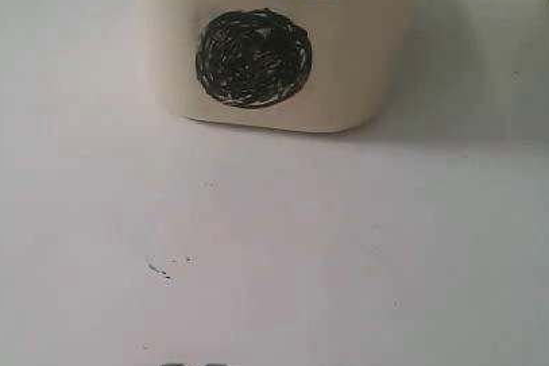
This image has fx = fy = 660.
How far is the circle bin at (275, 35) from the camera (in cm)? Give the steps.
Physical size ≈ 14.7 cm
Edges: (149, 37), (402, 37)
Apparent size = 402 − 149 = 253 px
Distance from the camera = focal length × physical size ÷ apparent size = 660 × 14.7 ÷ 253 = 38.3 cm
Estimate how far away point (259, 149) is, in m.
0.41
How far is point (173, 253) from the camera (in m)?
0.34
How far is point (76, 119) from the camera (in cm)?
43.8
